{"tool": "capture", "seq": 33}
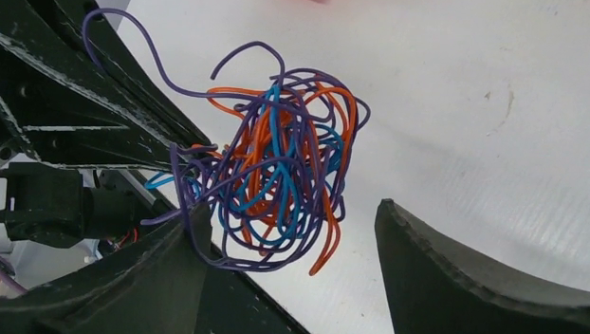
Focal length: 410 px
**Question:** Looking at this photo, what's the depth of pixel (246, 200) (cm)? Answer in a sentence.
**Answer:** That's 16.0 cm.

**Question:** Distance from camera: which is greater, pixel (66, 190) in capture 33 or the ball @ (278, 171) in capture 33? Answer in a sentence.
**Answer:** The farther one is pixel (66, 190) in capture 33.

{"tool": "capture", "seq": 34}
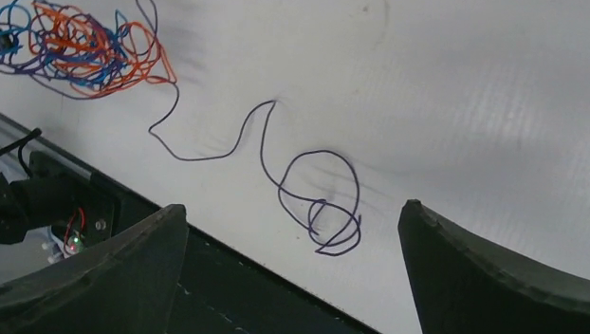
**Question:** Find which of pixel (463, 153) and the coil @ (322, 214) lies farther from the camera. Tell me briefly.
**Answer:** The coil @ (322, 214).

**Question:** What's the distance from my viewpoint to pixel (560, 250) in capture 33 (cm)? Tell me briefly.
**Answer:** Roughly 25.6 cm.

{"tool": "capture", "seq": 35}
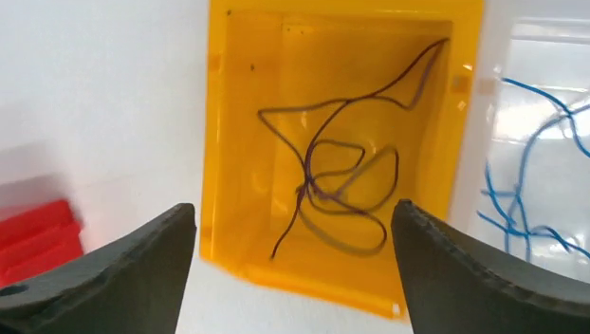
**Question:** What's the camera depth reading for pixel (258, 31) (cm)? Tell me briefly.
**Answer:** Roughly 22.7 cm from the viewpoint.

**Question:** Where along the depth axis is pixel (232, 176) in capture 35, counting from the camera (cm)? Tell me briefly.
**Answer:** About 22.8 cm.

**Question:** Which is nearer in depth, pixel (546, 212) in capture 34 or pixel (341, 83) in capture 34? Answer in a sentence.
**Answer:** That would be pixel (546, 212) in capture 34.

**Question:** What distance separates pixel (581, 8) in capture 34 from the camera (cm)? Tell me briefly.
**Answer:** Looks like 23.2 cm.

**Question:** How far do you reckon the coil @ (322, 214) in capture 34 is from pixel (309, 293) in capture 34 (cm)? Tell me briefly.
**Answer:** About 7.4 cm apart.

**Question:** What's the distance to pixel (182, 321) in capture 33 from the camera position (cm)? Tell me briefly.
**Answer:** Approximately 11.3 cm.

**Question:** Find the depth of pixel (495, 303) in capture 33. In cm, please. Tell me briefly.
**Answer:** 6.2 cm, roughly.

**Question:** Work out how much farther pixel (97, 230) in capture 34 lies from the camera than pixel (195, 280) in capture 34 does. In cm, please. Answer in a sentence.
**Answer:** The gap is 7.4 cm.

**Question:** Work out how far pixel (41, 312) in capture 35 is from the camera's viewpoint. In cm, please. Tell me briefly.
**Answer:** 6.1 cm.

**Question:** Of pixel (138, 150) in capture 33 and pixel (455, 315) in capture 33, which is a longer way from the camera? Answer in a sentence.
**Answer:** That's pixel (138, 150) in capture 33.

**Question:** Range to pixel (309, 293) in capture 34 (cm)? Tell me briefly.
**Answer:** Around 35.8 cm.

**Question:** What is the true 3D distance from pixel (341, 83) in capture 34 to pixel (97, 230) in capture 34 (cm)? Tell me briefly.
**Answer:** 36.4 cm

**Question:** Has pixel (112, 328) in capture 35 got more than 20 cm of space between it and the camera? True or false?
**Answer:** false

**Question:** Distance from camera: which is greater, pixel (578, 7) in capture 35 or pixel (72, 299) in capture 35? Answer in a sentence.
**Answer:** Pixel (578, 7) in capture 35 is further.

